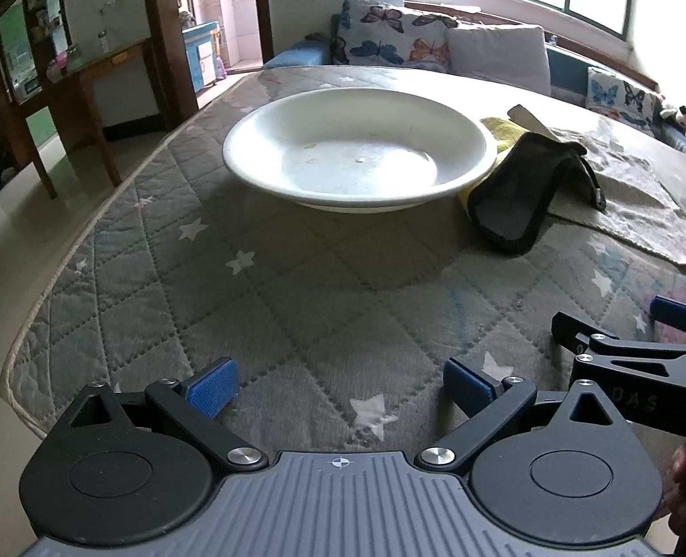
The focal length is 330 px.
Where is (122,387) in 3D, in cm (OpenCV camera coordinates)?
(-12.5, 6.1, 14.9)

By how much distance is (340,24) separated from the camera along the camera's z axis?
1.310 metres

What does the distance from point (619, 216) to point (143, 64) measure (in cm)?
256.0

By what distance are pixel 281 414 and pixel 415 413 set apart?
0.063 meters

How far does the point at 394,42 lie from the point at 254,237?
160.5cm

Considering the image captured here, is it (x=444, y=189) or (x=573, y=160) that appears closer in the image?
(x=444, y=189)

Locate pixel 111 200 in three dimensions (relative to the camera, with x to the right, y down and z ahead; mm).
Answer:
(-239, -82, 272)

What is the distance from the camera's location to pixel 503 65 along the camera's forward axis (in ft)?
4.200

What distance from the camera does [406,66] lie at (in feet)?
4.536

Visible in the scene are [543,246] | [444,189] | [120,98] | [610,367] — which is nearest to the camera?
[610,367]

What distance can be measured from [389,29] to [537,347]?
1684 millimetres

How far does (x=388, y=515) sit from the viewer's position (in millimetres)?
44

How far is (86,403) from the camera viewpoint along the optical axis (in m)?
0.070

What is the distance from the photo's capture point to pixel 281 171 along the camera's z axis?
0.897ft

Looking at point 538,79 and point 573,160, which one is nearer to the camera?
point 573,160

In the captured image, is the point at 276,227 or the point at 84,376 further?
the point at 276,227

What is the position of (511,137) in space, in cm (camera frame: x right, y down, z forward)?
(16.5, -13.8, 27.2)

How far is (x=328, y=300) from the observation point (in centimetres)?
18.8

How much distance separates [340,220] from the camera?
0.235 m

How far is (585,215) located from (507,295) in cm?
14.6

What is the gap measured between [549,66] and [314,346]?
2025mm

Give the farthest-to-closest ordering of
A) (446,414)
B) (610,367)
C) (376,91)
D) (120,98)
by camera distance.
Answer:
(120,98)
(376,91)
(446,414)
(610,367)

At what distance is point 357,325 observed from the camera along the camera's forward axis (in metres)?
0.177
